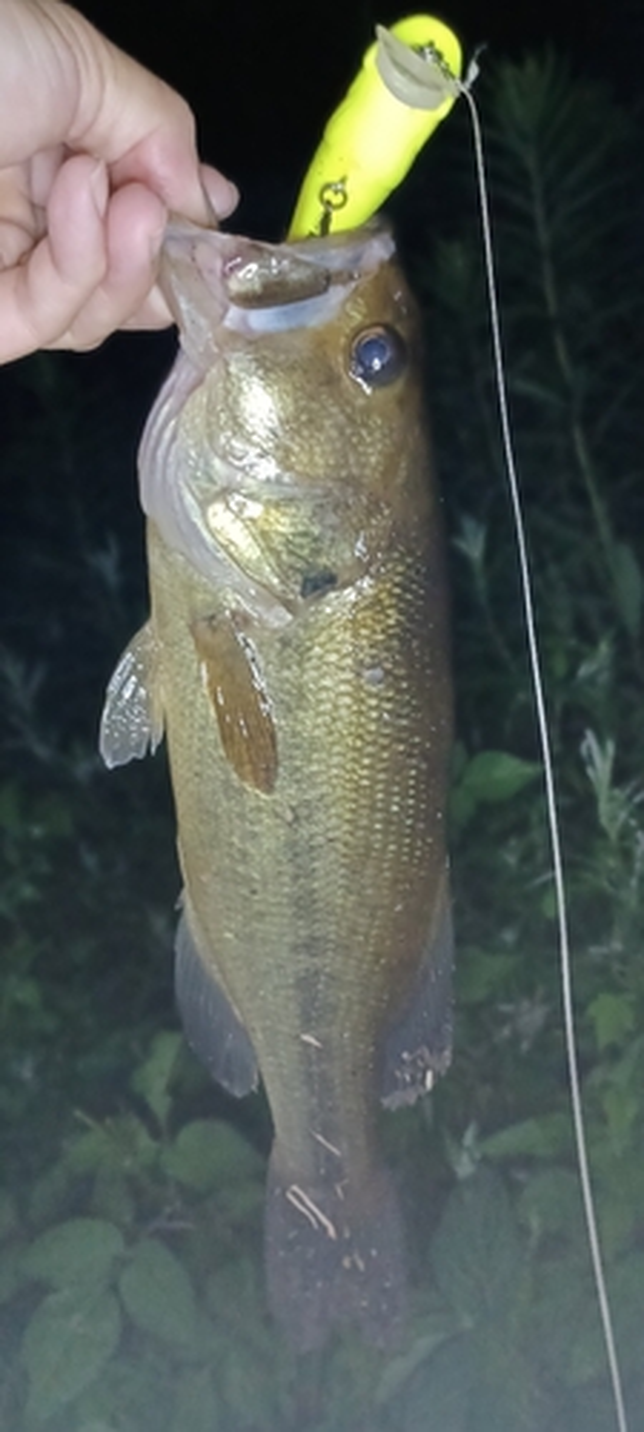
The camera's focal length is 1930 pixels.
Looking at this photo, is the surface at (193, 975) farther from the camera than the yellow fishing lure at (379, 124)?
Yes.
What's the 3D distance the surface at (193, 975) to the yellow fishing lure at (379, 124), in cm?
From the surface at (193, 975) to the yellow fishing lure at (379, 124) it is 28.3cm.
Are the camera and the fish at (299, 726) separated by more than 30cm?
Yes.
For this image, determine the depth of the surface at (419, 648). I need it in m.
The range from the camera to the surface at (419, 648) is 0.588m.
